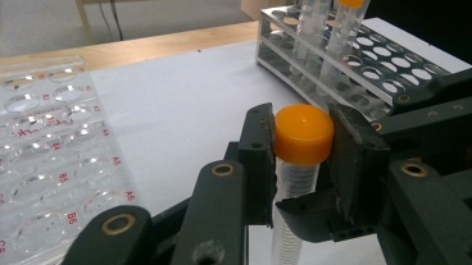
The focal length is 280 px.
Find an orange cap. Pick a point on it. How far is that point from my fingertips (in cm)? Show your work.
Where the fingertips would meet: pixel (296, 127), depth ≈ 11.2 cm
Orange cap: pixel (304, 126), depth ≈ 9.1 cm
Forward = object depth − fingertip depth = 9.1 − 11.2 = -2.1 cm
Right of the fingertips ≈ 0.1 cm
Down from the fingertips ≈ -0.1 cm
Total distance = √(forward² + right² + down²) = √((-2.1)² + 0.1² + (-0.1)²) = 2.1 cm
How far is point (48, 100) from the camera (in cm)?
17.3
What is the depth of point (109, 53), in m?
0.385
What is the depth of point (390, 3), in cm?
117.1
